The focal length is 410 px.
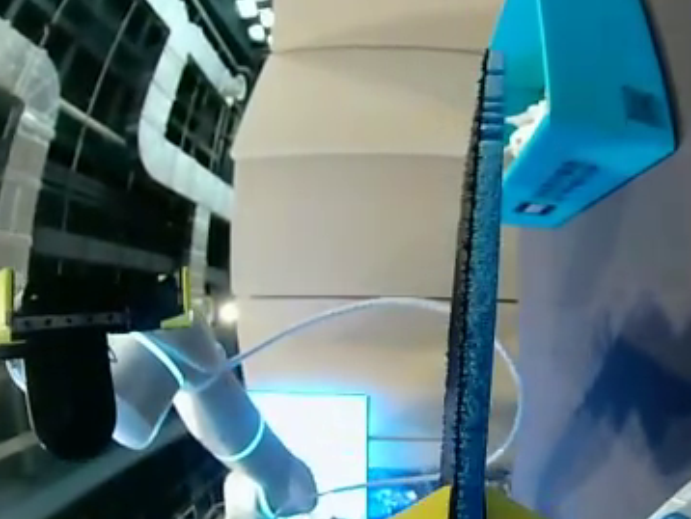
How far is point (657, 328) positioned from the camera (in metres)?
0.31

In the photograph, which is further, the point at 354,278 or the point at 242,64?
the point at 242,64

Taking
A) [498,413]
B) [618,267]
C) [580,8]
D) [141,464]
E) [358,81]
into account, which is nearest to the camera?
[580,8]

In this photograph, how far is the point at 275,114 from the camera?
1961 millimetres

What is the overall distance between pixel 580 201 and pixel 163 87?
19.650 feet

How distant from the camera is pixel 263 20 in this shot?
5.53 meters

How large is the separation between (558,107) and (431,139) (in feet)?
5.03

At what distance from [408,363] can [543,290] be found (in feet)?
4.30

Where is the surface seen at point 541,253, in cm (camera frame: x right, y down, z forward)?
(36.3, -1.9, 70.1)

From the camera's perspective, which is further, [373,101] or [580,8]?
[373,101]

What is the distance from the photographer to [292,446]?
5.831 feet

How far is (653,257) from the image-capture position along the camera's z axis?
1.086ft

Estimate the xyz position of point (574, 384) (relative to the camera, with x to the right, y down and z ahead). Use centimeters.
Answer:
(33.3, 18.1, 50.7)

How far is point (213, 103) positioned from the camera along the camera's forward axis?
6210 millimetres

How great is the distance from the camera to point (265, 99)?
2022 millimetres

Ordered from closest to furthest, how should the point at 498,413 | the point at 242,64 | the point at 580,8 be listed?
1. the point at 580,8
2. the point at 498,413
3. the point at 242,64

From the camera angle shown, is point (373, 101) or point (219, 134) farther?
point (219, 134)

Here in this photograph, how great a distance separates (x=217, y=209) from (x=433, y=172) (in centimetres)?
552.2

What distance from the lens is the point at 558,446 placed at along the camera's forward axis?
1.776ft

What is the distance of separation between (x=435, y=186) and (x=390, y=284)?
1.627 feet

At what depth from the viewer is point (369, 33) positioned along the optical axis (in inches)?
80.07

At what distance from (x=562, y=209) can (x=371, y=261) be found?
1.37 m

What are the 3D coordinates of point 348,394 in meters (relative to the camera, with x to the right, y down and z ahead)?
(-0.001, 0.644, 1.894)
